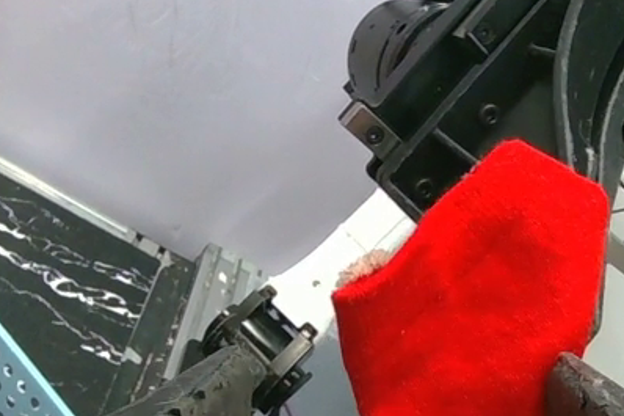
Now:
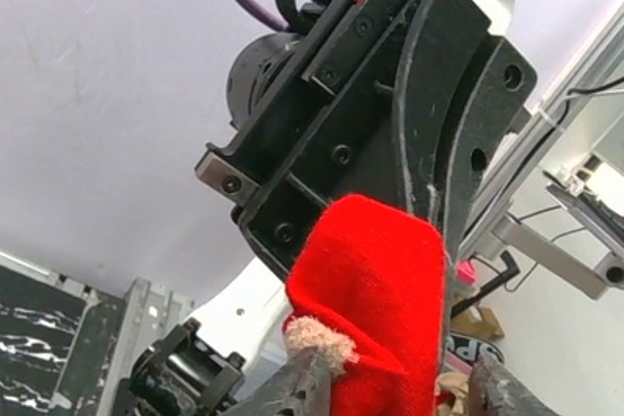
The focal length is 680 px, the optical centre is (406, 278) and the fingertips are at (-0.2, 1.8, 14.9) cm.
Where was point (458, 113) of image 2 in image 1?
[614, 81]
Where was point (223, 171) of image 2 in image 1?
[368, 122]
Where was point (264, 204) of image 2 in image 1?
[408, 158]
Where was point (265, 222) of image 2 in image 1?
[407, 176]
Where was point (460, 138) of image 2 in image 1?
[613, 107]
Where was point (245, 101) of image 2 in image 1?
[373, 61]
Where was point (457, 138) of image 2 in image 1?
[610, 106]
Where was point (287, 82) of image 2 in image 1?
[438, 38]
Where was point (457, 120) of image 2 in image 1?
[612, 87]
